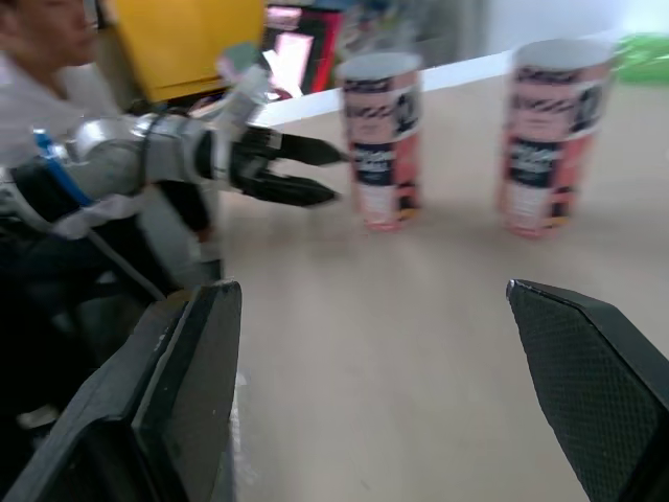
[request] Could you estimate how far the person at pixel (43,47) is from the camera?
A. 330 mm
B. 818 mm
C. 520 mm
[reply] B.
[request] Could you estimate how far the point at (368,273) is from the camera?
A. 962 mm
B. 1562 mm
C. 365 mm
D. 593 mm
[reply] C.
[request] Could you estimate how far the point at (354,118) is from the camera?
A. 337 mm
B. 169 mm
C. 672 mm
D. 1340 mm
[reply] A.
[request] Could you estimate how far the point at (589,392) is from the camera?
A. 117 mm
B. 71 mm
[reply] B.
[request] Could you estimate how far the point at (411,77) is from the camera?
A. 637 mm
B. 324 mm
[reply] B.
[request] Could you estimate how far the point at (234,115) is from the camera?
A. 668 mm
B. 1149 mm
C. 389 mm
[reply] C.
